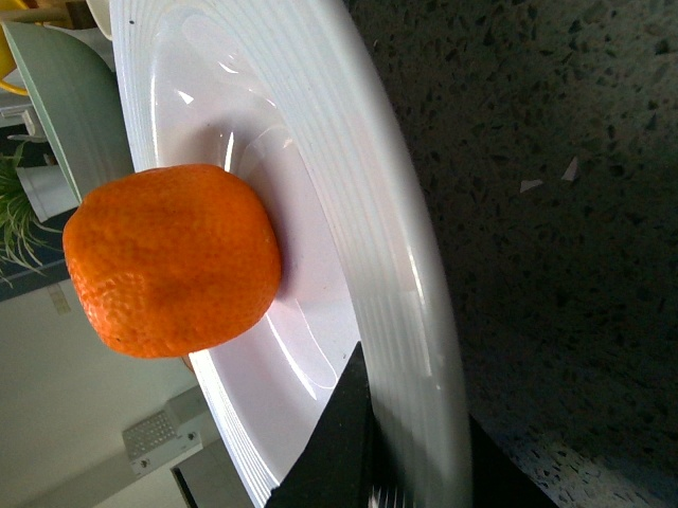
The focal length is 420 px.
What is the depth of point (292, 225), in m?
0.14
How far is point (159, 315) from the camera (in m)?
0.12
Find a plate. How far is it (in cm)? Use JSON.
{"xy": [335, 159], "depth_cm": 6.2}
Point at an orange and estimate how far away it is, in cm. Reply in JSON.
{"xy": [171, 248], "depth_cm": 12.2}
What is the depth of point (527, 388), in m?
0.10
